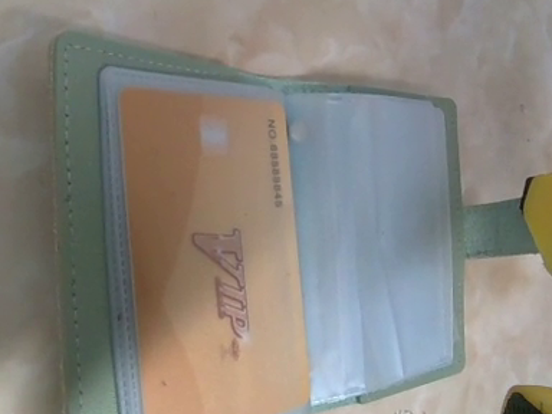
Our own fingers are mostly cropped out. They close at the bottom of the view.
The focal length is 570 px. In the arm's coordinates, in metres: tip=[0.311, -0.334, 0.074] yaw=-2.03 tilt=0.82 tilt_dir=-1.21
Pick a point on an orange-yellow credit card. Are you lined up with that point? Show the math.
Orange-yellow credit card: at (213, 272)
Spot straight below the gripper: (134, 374)
Error right in the picture ≈ 0.020 m
Error up in the picture ≈ 0.022 m
Picture right, in the arm's axes = (cos(yaw), sin(yaw)) = (cos(-2.03), sin(-2.03)) = (-0.443, -0.896)
Picture up, in the arm's axes = (-sin(yaw), cos(yaw)) = (0.896, -0.443)
Move = error right × picture right + error up × picture up = 0.020 × (-0.443, -0.896) + 0.022 × (0.896, -0.443) = (0.011, -0.028) m
Goal = tip + move = (0.311, -0.334) + (0.011, -0.028) = (0.322, -0.362) m
Distance to move = √(0.011² + (-0.028)²) = 0.030 m
Lined up (within 0.02 m)? 0.030 ≥ 0.02, so no
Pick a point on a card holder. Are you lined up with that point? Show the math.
Card holder: at (86, 286)
Spot straight below the gripper: (134, 374)
Error right in the picture ≈ -0.011 m
Error up in the picture ≈ 0.019 m
Picture right, in the arm's axes = (cos(yaw), sin(yaw)) = (cos(-2.03), sin(-2.03)) = (-0.443, -0.896)
Picture up, in the arm's axes = (-sin(yaw), cos(yaw)) = (0.896, -0.443)
Move = error right × picture right + error up × picture up = -0.011 × (-0.443, -0.896) + 0.019 × (0.896, -0.443) = (0.022, 0.001) m
Goal = tip + move = (0.311, -0.334) + (0.022, 0.001) = (0.333, -0.333) m
Distance to move = √(0.022² + 0.001²) = 0.022 m
Lined up (within 0.02 m)? 0.022 ≥ 0.02, so no
